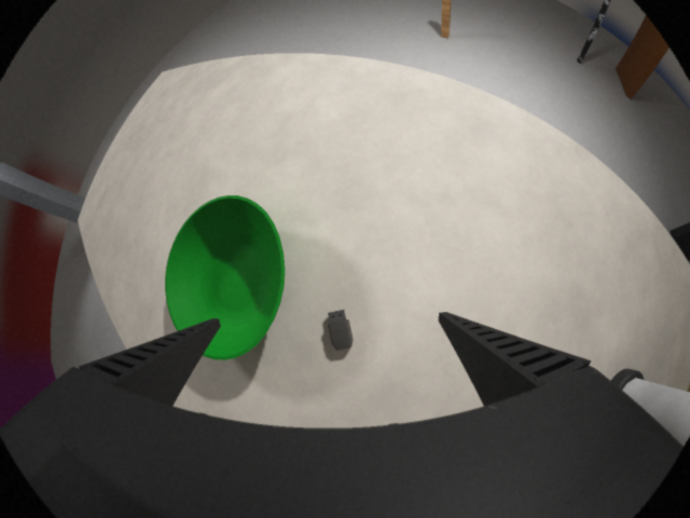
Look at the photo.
<question>Which is closest to the gripper fingers — the bowl at pixel (226, 274) or the plug at pixel (340, 330)? Answer in a sentence.</question>
<answer>Looking at the bowl at pixel (226, 274) and the plug at pixel (340, 330), the one closer to the robot's fingers is the plug.</answer>
<question>Where is the spot at (469, 107) left-right relative to the gripper fingers, and how far? Answer in a sentence.</question>
<answer>Seen from the wrist camera, the spot at (469, 107) is offset from the fingertips by 15.2 cm right.</answer>
<question>Is the spot at (542, 263) located at the right of the gripper, in this picture? Reply YES or NO.</question>
<answer>YES.</answer>
<question>Relative to the gripper, is the spot at (446, 304) on the left? Reply YES or NO.</question>
<answer>NO.</answer>
